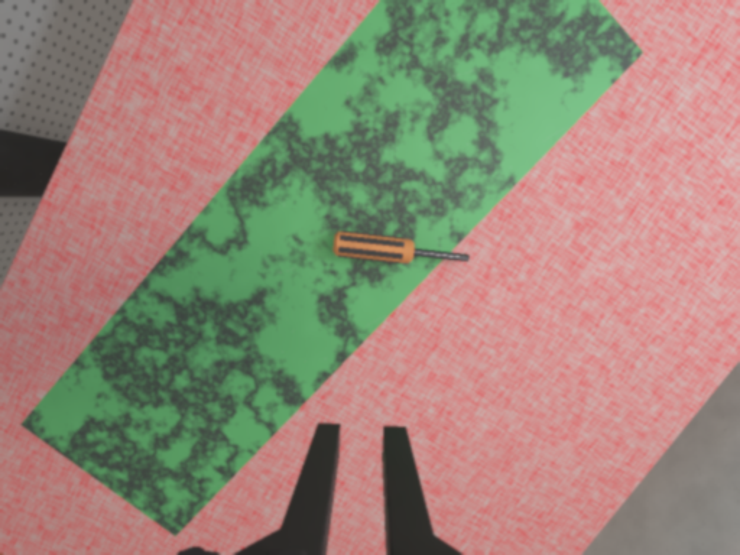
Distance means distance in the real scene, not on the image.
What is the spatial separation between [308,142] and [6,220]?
1.839 ft

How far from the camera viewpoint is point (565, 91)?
0.38 m

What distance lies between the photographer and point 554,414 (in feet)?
1.44

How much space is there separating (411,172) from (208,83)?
203 mm

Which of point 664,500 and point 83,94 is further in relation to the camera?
point 83,94

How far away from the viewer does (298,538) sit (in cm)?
7.3

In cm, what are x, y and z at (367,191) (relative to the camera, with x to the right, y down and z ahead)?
(-0.2, -8.3, 39.1)

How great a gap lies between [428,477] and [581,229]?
311mm

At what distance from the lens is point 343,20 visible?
363mm

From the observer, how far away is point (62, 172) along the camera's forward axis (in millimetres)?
383

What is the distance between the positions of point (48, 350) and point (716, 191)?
0.69 metres

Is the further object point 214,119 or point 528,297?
point 528,297

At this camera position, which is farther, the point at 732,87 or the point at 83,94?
the point at 83,94

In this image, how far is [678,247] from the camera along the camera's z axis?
40.7 centimetres

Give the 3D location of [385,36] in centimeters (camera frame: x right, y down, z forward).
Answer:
(1.4, -21.7, 36.6)

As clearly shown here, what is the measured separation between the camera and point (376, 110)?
1.237 ft

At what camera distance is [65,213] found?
390 millimetres
